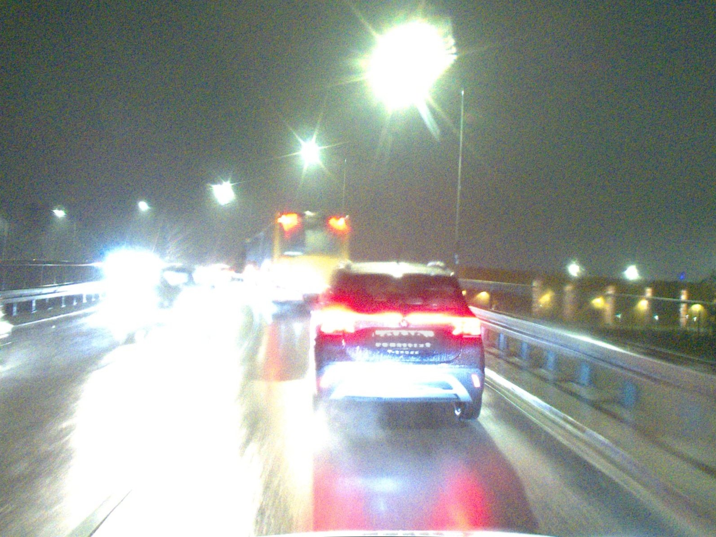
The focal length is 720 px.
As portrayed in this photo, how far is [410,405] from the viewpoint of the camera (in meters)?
6.22

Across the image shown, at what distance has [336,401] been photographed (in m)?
6.23

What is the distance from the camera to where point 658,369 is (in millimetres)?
6624

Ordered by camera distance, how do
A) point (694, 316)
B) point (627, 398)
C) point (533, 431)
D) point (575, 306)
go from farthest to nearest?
point (575, 306), point (694, 316), point (627, 398), point (533, 431)

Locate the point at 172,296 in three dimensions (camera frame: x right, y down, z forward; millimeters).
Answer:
(-3824, 558, 15029)

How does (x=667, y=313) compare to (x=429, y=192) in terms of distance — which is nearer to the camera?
(x=429, y=192)

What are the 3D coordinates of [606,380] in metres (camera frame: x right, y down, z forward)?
(3.16, 1.36, 9.11)

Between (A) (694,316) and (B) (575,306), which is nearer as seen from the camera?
(A) (694,316)

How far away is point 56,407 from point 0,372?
296 cm

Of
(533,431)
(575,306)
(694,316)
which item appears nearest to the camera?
(533,431)

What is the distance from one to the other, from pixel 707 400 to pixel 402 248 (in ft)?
9.00

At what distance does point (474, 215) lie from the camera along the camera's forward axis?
20.6ft

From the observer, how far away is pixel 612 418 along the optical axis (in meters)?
6.97

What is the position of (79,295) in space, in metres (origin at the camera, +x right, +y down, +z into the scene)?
(-9.55, 0.88, 25.15)

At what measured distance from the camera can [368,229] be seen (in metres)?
6.39

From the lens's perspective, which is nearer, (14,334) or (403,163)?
(403,163)

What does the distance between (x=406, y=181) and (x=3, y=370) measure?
6.73 m

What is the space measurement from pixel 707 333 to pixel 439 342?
688cm

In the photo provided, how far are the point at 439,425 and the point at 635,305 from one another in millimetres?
8524

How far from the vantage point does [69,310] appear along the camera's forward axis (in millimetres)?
21745

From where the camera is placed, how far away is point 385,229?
636 cm

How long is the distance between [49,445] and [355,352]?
2629 mm

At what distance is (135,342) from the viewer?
1406 centimetres
